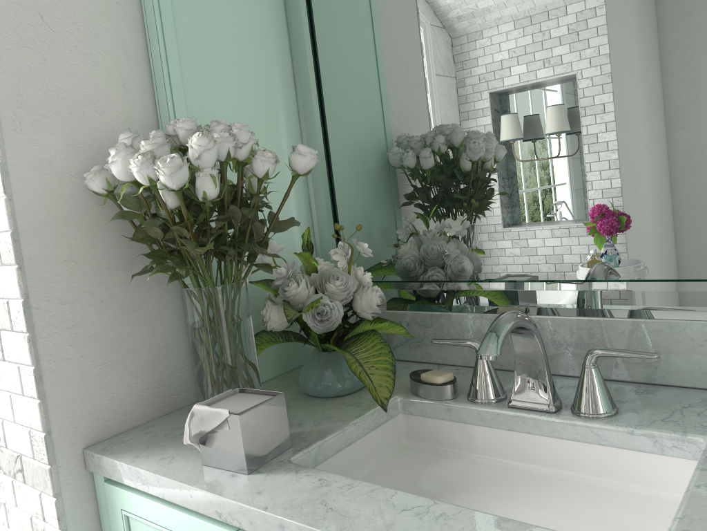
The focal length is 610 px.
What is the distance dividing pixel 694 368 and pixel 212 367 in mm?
935

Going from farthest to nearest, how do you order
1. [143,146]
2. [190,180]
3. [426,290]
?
[426,290] → [190,180] → [143,146]

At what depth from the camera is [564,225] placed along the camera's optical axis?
1.31m

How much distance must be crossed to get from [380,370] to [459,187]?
0.48 metres

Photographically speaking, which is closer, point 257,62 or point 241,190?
point 241,190

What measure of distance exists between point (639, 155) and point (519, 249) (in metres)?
0.32

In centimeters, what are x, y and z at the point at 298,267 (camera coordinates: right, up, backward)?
(-15, -8, -169)

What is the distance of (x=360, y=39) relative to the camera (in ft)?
5.15

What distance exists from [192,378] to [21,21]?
0.85 meters

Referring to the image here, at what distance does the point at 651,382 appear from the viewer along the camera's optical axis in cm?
123

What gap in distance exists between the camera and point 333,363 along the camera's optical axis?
139 cm

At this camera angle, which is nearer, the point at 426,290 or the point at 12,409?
the point at 12,409

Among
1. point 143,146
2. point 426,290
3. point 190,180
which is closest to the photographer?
point 143,146

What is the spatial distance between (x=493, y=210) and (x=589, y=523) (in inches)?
26.7

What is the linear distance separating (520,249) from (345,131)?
1.87ft

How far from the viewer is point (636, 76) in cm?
118

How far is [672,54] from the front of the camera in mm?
1139

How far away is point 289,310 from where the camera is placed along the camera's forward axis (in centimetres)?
129

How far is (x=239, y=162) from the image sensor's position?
1.18 m

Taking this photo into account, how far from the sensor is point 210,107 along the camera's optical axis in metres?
1.48

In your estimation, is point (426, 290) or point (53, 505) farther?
point (426, 290)

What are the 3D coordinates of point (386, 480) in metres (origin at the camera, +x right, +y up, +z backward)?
(0.06, -0.47, -1.20)

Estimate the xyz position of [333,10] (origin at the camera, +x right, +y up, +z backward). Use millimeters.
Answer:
(-52, 602, -1611)
